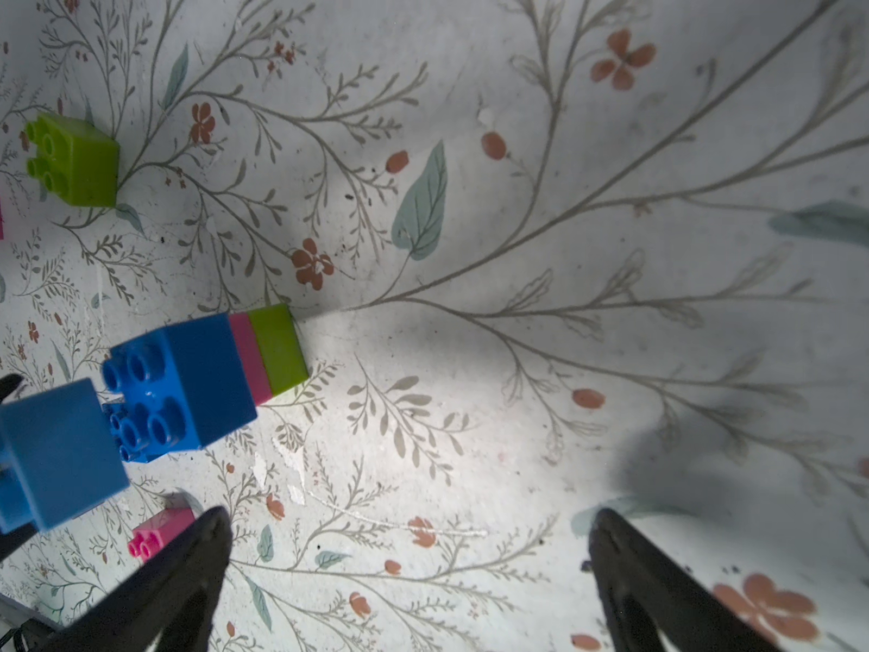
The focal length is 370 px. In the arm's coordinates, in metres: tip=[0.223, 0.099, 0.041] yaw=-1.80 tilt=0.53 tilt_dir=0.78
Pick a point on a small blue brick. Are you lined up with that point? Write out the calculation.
Small blue brick: at (40, 436)
Spot straight below the gripper: (462, 457)
Error right in the picture ≈ -0.086 m
Error up in the picture ≈ 0.022 m
Picture right, in the arm's axes = (cos(yaw), sin(yaw)) = (cos(-1.80), sin(-1.80)) = (-0.227, -0.974)
Picture up, in the arm's axes = (-sin(yaw), cos(yaw)) = (0.974, -0.227)
Move = error right * picture right + error up * picture up = -0.086 * (-0.227, -0.974) + 0.022 * (0.974, -0.227) = (0.041, 0.079) m
Target = tip + move = (0.223, 0.099) + (0.041, 0.079) = (0.264, 0.178) m
Length of the move = sqrt(0.041^2 + 0.079^2) = 0.089 m
Lined up (within 0.02 m)? 0.089 >= 0.02, so no
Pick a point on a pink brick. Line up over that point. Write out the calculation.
Pink brick: at (152, 535)
Spot straight below the gripper: (462, 457)
Error right in the picture ≈ -0.175 m
Error up in the picture ≈ -0.084 m
Picture right, in the arm's axes = (cos(yaw), sin(yaw)) = (cos(-1.80), sin(-1.80)) = (-0.227, -0.974)
Picture up, in the arm's axes = (-sin(yaw), cos(yaw)) = (0.974, -0.227)
Move = error right * picture right + error up * picture up = -0.175 * (-0.227, -0.974) + (-0.084) * (0.974, -0.227) = (-0.042, 0.190) m
Target = tip + move = (0.223, 0.099) + (-0.042, 0.190) = (0.181, 0.289) m
Length of the move = sqrt((-0.042)^2 + 0.190^2) = 0.195 m
Lined up to begin with (within 0.02 m)? 0.195 >= 0.02, so no
